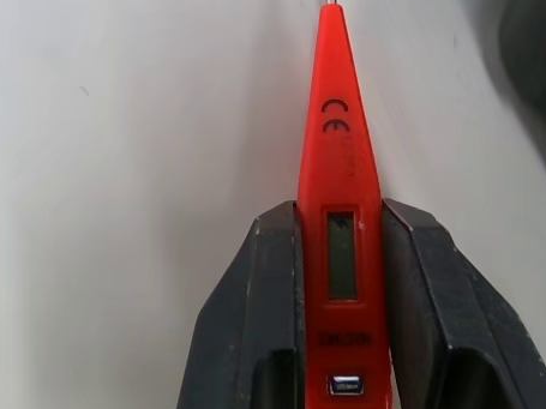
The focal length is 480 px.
<question>The orange tester @ (339, 252) nearer to the lens than the spot at (461, 359)?</question>
<answer>Nope</answer>
<question>How far is the spot at (40, 379) located from the orange tester @ (339, 252)?</question>
<answer>2.5 in</answer>
<question>How far is the spot at (383, 108) away from the spot at (193, 121)?</question>
<answer>1.8 in</answer>
<question>Could you estimate how much farther the spot at (383, 108) is from the camera than the spot at (418, 251)?</question>
<answer>1.5 in</answer>
<question>Could you check which is nearer to the camera, the spot at (193, 121) or the spot at (354, 187)?</question>
<answer>The spot at (354, 187)</answer>
<question>Please estimate how far the spot at (461, 359) lies from the spot at (372, 389).</question>
<answer>1.0 in</answer>
<question>what depth is the spot at (372, 389) at</question>
<answer>3.2 in</answer>
